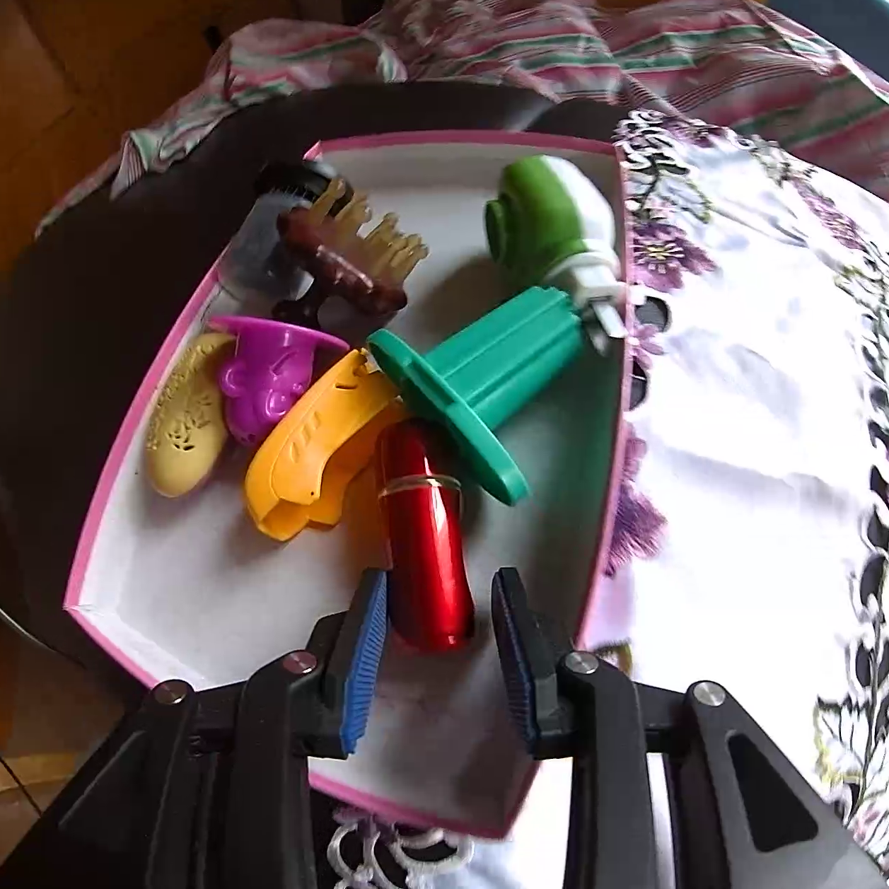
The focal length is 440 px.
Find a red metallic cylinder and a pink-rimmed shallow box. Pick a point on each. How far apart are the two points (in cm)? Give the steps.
Red metallic cylinder: at (431, 600), depth ≈ 11.7 cm
Pink-rimmed shallow box: at (179, 587), depth ≈ 15.4 cm
Gap in the image plane ≈ 10.7 cm
Depth gap = 15.4 - 11.7 = 3.7 cm
Total distance = sqrt(gap in the image plane^2 + depth gap^2) = sqrt(10.7^2 + 3.7^2) = 11.3 cm
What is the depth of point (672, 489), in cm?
14.0
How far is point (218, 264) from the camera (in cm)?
18.3
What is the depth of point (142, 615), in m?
0.151
